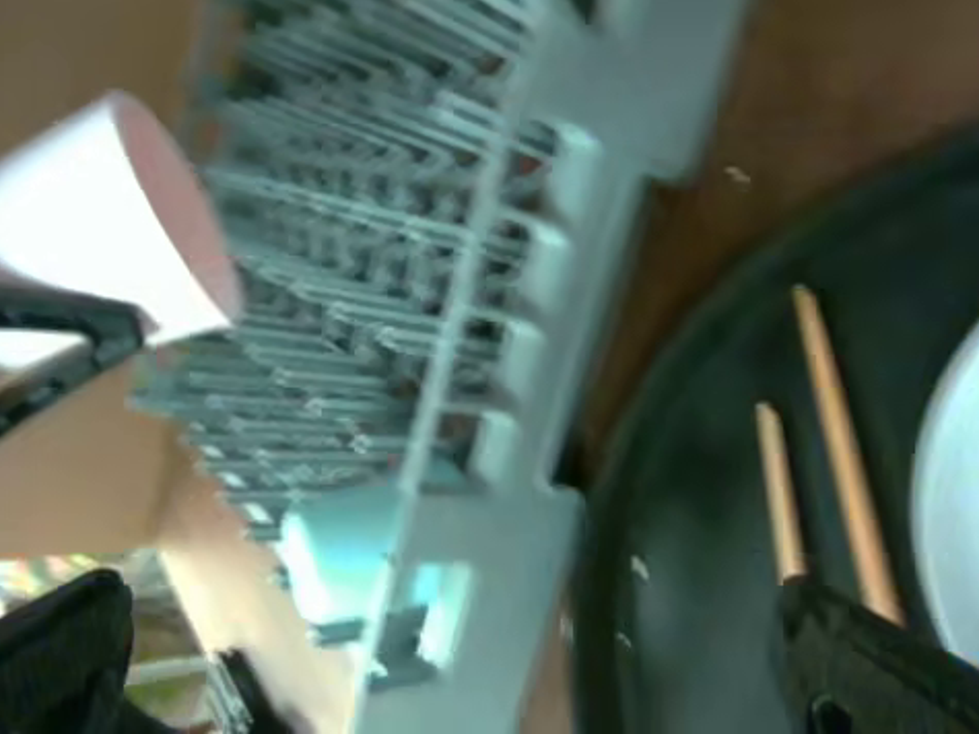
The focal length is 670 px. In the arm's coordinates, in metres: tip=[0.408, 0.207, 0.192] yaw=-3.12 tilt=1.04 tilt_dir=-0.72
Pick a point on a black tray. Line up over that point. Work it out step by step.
Black tray: pixel (918, 246)
Going straight down, the gripper lands at: (922, 546)
Error right in the picture ≈ 0.009 m
Error up in the picture ≈ 0.098 m
Picture right, in the arm's axes = (cos(yaw), sin(yaw)) = (cos(-3.12), sin(-3.12)) = (-1.000, -0.022)
Picture up, in the arm's axes = (-sin(yaw), cos(yaw)) = (0.022, -1.000)
Move = error right × picture right + error up × picture up = 0.009 × (-1.000, -0.022) + 0.098 × (0.022, -1.000) = (-0.007, -0.098) m
Target = tip + move = (0.408, 0.207) + (-0.007, -0.098) = (0.401, 0.109) m
Distance to move = √((-0.007)² + (-0.098)²) = 0.098 m
Lined up to begin with (within 0.02 m)? 0.098 ≥ 0.02, so no
